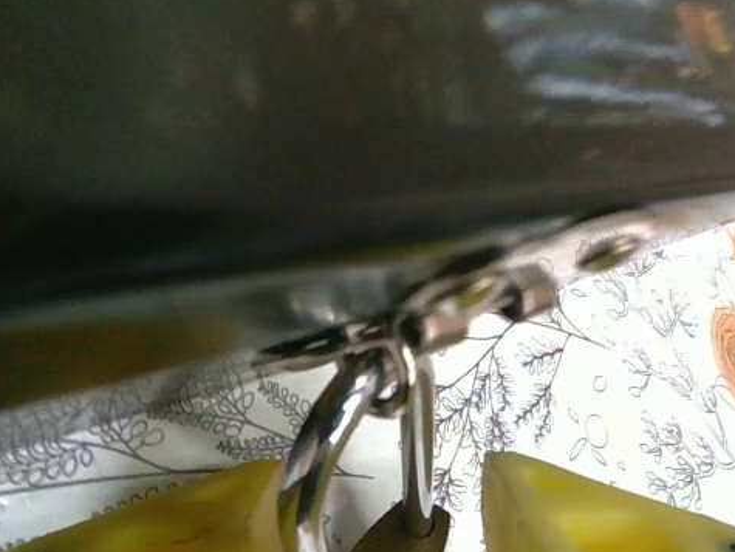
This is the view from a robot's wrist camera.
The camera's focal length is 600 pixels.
deeper of point (577,461) and point (435,503) = Point (577,461).
point (87,492)/point (703,503) farther from lens = Point (703,503).
point (639,450) depth = 16.6 centimeters.
3D distance between point (639,450) and point (435,503) = 7.5 centimeters.
point (463,427) distance from lens = 13.3 centimeters.
point (280,444) depth estimate = 10.8 centimeters.
distance between point (463,427) and point (280,444) = 4.4 centimeters.
